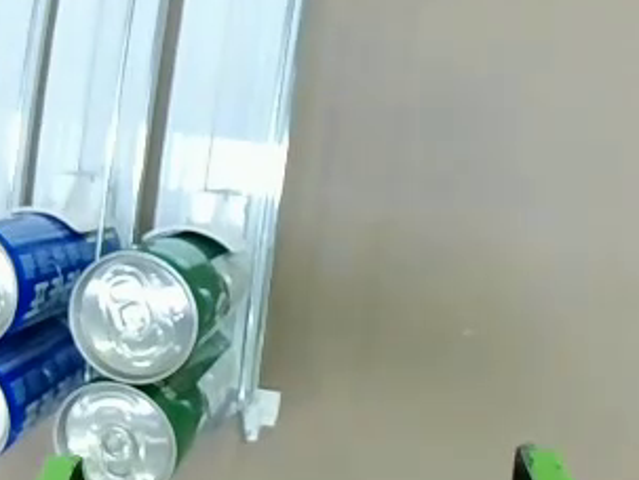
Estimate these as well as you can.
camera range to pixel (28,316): 305 mm.
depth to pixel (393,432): 427 mm.
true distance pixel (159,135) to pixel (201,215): 51 mm.
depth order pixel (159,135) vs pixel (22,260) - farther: Pixel (159,135).
